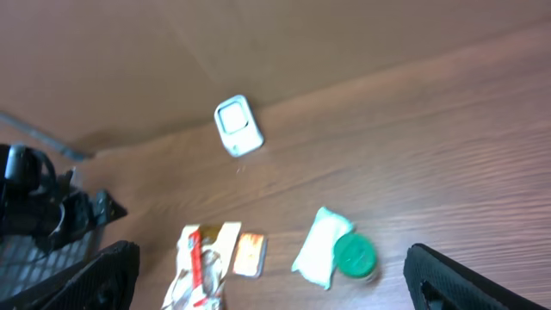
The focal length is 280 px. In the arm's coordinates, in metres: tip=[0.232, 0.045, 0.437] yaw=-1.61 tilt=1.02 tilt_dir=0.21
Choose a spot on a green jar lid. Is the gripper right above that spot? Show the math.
Green jar lid: at (355, 253)
Going straight down, the gripper lands at: (374, 309)
Error right in the picture: about -0.012 m
Error up in the picture: about 0.073 m
Picture right, in the arm's axes = (cos(yaw), sin(yaw)) = (cos(-1.61), sin(-1.61)) = (-0.039, -0.999)
Picture up, in the arm's axes = (-sin(yaw), cos(yaw)) = (0.999, -0.039)
Move = error right * picture right + error up * picture up = -0.012 * (-0.039, -0.999) + 0.073 * (0.999, -0.039) = (0.073, 0.009) m
Goal = tip + move = (0.232, 0.045) + (0.073, 0.009) = (0.305, 0.054) m
Length of the move = sqrt(0.073^2 + 0.009^2) = 0.074 m
Lined up (within 0.02 m)? 0.074 >= 0.02, so no
